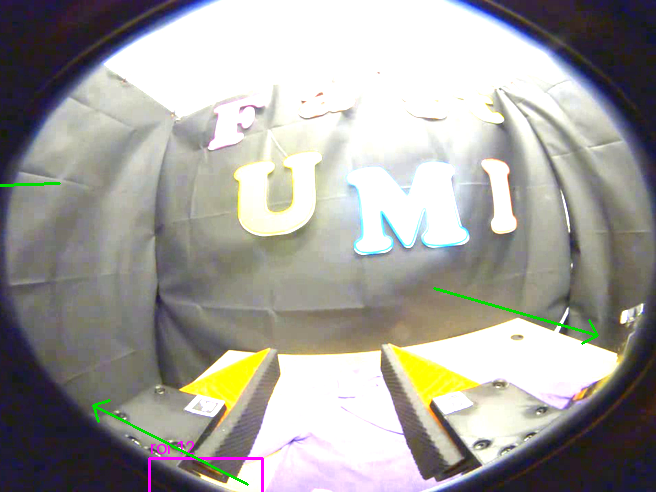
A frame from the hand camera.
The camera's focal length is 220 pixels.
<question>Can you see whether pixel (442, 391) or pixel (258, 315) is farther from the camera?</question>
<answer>Pixel (258, 315).</answer>
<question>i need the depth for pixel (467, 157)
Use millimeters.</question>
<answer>632 millimetres.</answer>
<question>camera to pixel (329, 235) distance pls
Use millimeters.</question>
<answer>707 millimetres.</answer>
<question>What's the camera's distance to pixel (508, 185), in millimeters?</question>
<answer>591 millimetres.</answer>
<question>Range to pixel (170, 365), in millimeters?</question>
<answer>751 millimetres.</answer>
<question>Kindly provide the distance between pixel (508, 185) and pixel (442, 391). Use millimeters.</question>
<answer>888 millimetres.</answer>
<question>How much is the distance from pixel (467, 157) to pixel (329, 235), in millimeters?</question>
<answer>621 millimetres.</answer>
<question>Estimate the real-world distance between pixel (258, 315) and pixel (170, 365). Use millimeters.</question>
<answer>724 millimetres.</answer>
